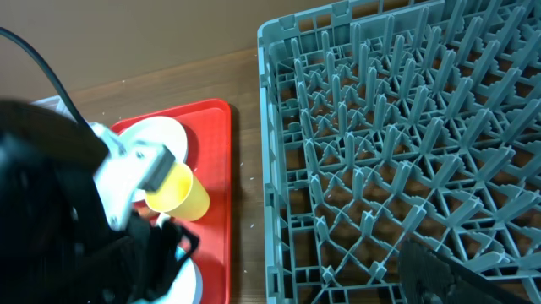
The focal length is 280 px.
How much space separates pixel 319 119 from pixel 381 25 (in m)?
0.216

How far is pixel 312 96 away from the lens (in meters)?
0.487

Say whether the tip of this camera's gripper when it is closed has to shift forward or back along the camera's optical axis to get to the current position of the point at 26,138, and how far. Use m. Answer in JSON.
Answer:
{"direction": "forward", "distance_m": 0.026}

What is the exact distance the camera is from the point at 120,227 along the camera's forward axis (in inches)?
8.42

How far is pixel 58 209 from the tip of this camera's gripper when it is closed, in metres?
0.118

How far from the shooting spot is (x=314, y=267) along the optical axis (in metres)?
0.351

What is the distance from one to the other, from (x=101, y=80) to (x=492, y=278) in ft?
2.814

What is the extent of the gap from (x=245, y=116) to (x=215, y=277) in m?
0.288

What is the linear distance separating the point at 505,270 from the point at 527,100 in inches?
9.38

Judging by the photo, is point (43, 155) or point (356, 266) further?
point (356, 266)

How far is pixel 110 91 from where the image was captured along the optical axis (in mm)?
693

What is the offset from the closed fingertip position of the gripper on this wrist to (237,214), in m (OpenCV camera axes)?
(-0.047, 0.066, 0.339)

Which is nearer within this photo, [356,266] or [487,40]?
[356,266]

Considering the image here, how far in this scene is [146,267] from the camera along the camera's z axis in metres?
0.212

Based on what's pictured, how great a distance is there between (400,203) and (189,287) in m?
0.314

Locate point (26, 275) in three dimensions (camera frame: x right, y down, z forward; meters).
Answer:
(-0.126, 0.065, 0.142)

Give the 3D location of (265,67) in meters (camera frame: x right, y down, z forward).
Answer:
(-0.004, -0.136, 0.446)

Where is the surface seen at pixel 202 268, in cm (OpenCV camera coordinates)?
(-9.6, 17.4, 40.3)

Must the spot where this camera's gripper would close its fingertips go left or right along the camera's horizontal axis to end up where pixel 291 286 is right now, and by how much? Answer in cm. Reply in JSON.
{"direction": "right", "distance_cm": 3.0}

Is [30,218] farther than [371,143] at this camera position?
No

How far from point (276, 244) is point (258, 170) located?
173 mm

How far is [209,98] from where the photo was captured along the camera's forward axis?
0.584m

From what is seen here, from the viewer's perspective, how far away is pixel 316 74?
497 mm

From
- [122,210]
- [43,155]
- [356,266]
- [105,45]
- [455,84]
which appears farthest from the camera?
[105,45]

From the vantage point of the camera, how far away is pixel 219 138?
51.9cm

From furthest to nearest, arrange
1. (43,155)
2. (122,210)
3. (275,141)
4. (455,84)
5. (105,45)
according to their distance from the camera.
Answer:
(105,45), (455,84), (275,141), (122,210), (43,155)

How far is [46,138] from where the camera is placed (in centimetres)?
13.1
